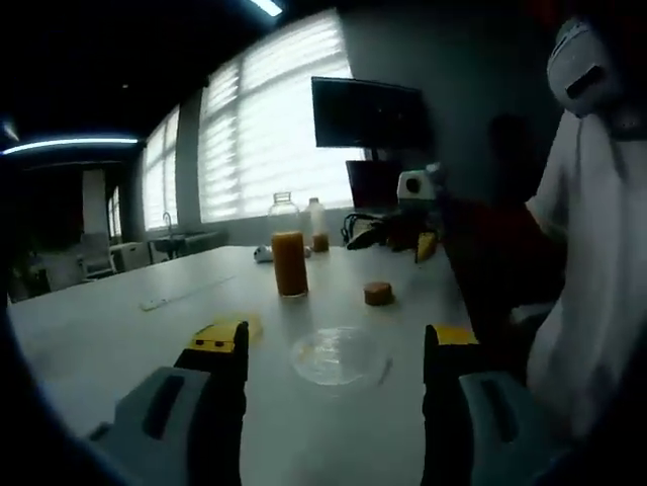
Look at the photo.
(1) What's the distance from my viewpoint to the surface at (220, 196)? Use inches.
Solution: Around 70.7 in.
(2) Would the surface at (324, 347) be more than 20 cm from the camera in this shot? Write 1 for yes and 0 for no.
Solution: 1
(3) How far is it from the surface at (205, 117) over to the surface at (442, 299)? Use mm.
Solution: Around 2580 mm.
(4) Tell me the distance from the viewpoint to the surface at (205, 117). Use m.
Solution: Around 1.830 m.
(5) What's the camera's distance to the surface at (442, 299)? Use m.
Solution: Around 0.317 m.
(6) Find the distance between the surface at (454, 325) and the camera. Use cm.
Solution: Around 23.3 cm.
